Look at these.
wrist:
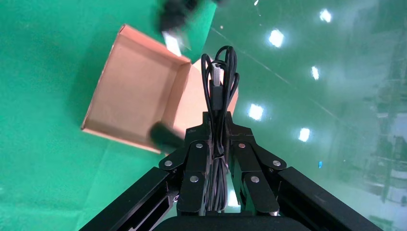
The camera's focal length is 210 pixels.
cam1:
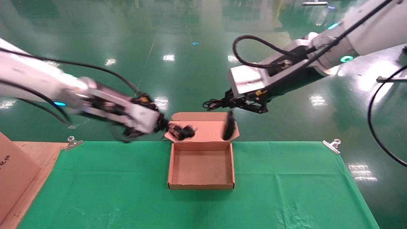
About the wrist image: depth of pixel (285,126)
Approximately 84.6 centimeters.
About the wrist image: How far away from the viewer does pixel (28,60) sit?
Looks like 39.2 centimeters.
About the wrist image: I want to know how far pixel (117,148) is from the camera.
Roughly 48.4 centimeters from the viewpoint.
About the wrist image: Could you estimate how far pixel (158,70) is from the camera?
About 53.4 centimeters from the camera.
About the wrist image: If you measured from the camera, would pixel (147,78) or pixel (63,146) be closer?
It's pixel (63,146).
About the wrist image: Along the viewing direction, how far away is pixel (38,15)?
Somewhere near 40.0 centimeters.
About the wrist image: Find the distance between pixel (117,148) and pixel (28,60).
It comes to 24.1 centimeters.
